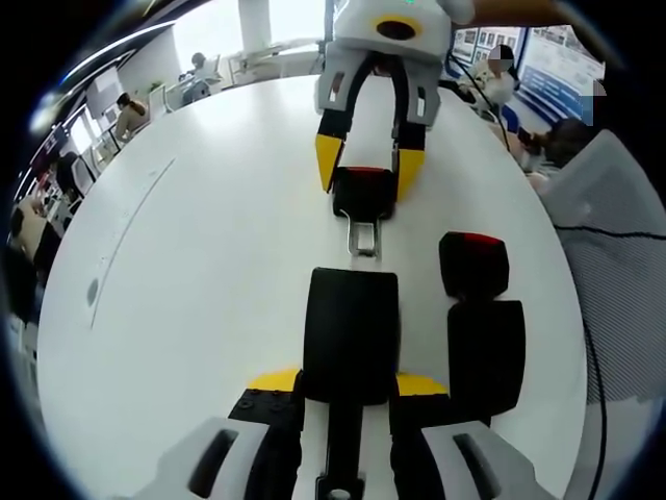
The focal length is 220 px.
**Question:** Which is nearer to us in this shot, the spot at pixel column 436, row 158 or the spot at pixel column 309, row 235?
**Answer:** The spot at pixel column 309, row 235

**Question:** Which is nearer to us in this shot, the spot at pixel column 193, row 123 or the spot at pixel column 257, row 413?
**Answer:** The spot at pixel column 257, row 413

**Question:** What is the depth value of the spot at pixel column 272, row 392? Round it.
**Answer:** 8 cm

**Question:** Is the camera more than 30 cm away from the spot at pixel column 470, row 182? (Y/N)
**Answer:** N

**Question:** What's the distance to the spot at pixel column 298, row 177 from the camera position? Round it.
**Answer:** 20 cm

